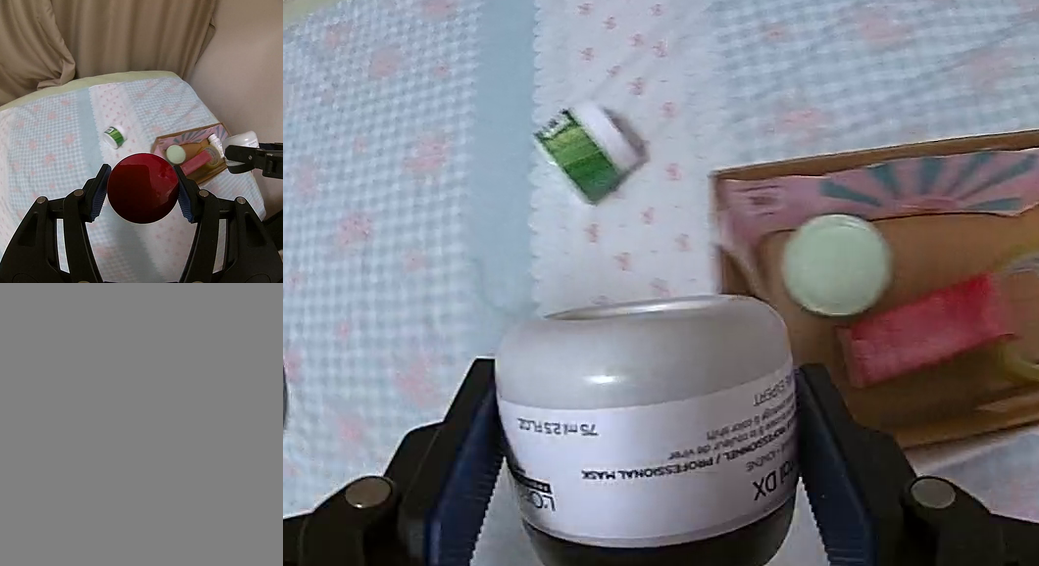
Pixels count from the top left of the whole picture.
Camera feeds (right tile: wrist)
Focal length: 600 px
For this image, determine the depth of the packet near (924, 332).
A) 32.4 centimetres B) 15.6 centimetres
A

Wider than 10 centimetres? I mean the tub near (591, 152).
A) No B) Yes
A

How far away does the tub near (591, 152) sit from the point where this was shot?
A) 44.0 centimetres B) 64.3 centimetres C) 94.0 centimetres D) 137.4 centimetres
A

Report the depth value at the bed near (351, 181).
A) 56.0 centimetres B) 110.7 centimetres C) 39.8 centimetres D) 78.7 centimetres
A

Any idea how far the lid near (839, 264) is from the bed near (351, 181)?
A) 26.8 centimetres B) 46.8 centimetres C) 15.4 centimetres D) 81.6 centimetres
B

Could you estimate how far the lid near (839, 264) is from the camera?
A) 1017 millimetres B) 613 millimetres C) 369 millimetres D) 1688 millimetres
C

